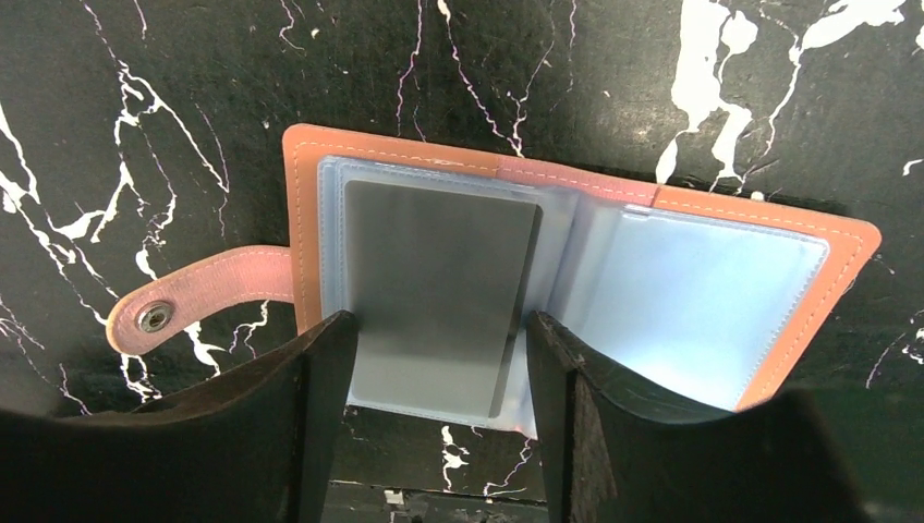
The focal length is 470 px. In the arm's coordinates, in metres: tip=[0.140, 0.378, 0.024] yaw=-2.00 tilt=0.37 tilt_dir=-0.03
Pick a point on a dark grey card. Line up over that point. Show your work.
Dark grey card: at (440, 244)
Spot straight below the gripper: (437, 322)
Offset right in the picture ≈ 0.001 m
Offset up in the picture ≈ 0.028 m
Picture right, in the arm's axes = (cos(yaw), sin(yaw)) = (cos(-2.00), sin(-2.00)) = (-0.416, -0.909)
Picture up, in the arm's axes = (-sin(yaw), cos(yaw)) = (0.909, -0.416)
Move = offset right × picture right + offset up × picture up = 0.001 × (-0.416, -0.909) + 0.028 × (0.909, -0.416) = (0.025, -0.013) m
Target = tip + move = (0.140, 0.378) + (0.025, -0.013) = (0.165, 0.365) m
Length of the move = √(0.025² + (-0.013)²) = 0.028 m
Already lined up (within 0.02 m)? 0.028 ≥ 0.02, so no
